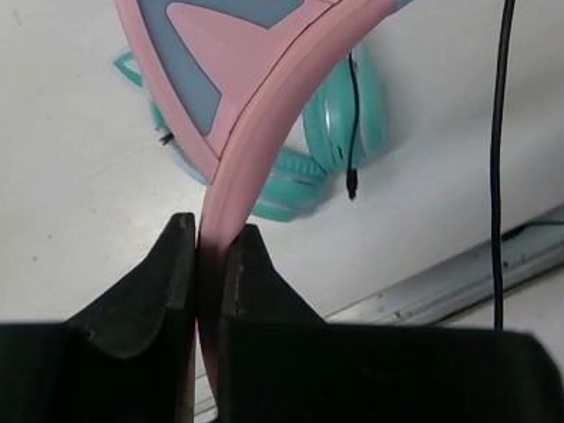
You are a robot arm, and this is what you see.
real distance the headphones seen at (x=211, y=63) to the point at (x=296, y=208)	297 mm.
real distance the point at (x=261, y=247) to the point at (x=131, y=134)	398 mm.
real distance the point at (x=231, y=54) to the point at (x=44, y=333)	96 mm.
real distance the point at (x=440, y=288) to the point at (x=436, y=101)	148 mm.
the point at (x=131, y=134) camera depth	488 mm.
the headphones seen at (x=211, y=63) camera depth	120 mm.
